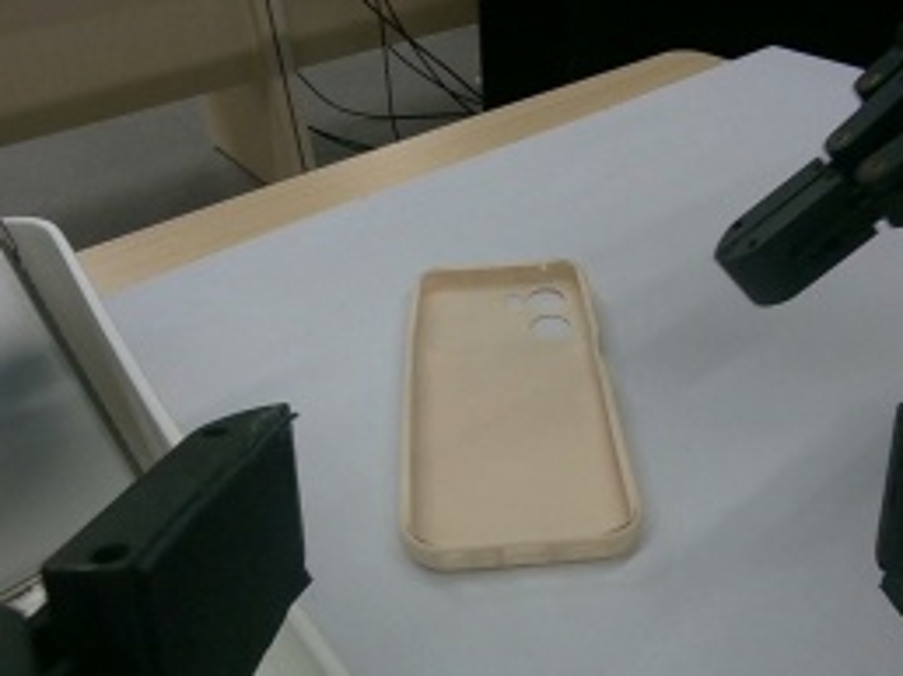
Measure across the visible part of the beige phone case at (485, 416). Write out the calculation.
Real size ≈ 8.3 cm
Edges: (403, 423), (613, 406)
Apparent size = √((613 − 403)² + (423 − 406)²) = 211 px
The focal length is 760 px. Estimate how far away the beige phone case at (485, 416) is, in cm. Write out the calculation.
Depth = focal length × real size ÷ apparent size = 760 × 8.3 ÷ 211 = 29.9 cm
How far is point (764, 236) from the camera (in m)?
0.22
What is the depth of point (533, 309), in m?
0.36
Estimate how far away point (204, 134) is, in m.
2.20
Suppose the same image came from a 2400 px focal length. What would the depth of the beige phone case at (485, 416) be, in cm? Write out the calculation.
Depth = focal length × real size ÷ apparent size = 2400 × 8.3 ÷ 211 = 94.4 cm
